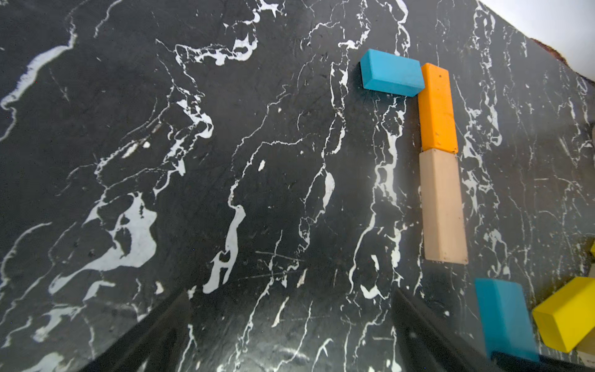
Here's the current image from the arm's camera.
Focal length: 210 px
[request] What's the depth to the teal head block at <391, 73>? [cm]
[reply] around 19.1 cm
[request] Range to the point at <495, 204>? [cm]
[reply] around 21.4 cm
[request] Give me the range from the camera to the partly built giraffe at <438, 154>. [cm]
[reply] around 18.5 cm
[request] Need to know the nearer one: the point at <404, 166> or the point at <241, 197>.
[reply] the point at <241, 197>
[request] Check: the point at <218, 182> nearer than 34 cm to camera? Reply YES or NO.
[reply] YES
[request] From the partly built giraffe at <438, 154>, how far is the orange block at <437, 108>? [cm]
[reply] around 4.7 cm
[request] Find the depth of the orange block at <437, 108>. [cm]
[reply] around 20.0 cm
